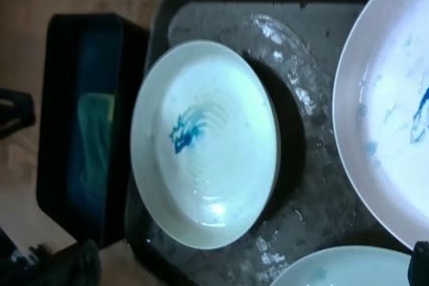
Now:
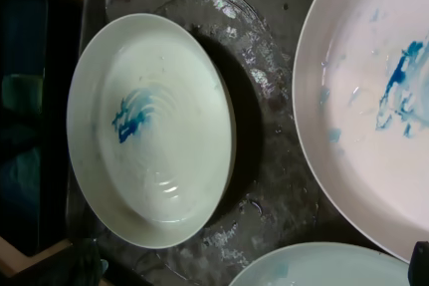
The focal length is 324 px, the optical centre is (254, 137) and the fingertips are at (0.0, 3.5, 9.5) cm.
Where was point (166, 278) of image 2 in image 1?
[212, 279]
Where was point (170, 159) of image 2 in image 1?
[220, 169]
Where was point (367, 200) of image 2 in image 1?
[402, 208]
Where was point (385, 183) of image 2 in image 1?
[419, 193]
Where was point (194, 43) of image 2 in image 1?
[245, 65]
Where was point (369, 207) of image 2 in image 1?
[404, 215]
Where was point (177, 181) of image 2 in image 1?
[225, 189]
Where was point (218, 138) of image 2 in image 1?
[264, 149]
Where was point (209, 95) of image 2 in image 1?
[257, 111]
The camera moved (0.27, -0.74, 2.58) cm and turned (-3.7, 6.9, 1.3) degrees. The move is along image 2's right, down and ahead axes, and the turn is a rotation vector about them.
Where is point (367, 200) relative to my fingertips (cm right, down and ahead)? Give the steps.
Same point in image 1: (402, 208)
Lens distortion: small
Corrected for the turn = (402, 208) rotated by (3.7, -6.9, -1.3) degrees = (357, 181)
Parallax in y = 181 − 200 = -19 px
Pixels from centre = 181 − 137 = 44 px
Depth = (focal length × move down − pixels from centre × move ahead) ÷ parallax = (324 × (-0.74) − 44 × 2.58) ÷ (-19) = (-239.76 − 113.52) ÷ (-19) = -353.28 ÷ (-19) = 18.6 cm
Right of the camera = (x − centre x) × depth ÷ focal length = (367 − 254) × 18.6 ÷ 324 = 6.5 cm
Down from the camera = (y − centre y) × depth ÷ focal length = (200 − 137) × 18.6 ÷ 324 = 3.6 cm
From the fingertips = (right, down, depth) − fingertips = (6.5, 3.6, 18.6) − (0.0, 3.5, 9.5) = (6.5, 0.1, 9.1) cm
If I closed now, would that point be between the fingertips? no
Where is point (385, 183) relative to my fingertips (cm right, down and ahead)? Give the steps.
Same point in image 1: (419, 193)
Lens distortion: small
Corrected for the turn = (419, 193) rotated by (3.7, -6.9, -1.3) degrees = (372, 166)
Parallax in y = 166 − 183 = -17 px
Pixels from centre = 166 − 137 = 29 px
Depth = (focal length × move down − pixels from centre × move ahead) ÷ parallax = (324 × (-0.74) − 29 × 2.58) ÷ (-17) = (-239.76 − 74.82) ÷ (-17) = -314.58 ÷ (-17) = 18.5 cm
Right of the camera = (x − centre x) × depth ÷ focal length = (385 − 254) × 18.5 ÷ 324 = 7.5 cm
Down from the camera = (y − centre y) × depth ÷ focal length = (183 − 137) × 18.5 ÷ 324 = 2.6 cm
From the fingertips = (right, down, depth) − fingertips = (7.5, 2.6, 18.5) − (0.0, 3.5, 9.5) = (7.5, -0.9, 9.0) cm
If I closed now, would that point be between the fingertips? no
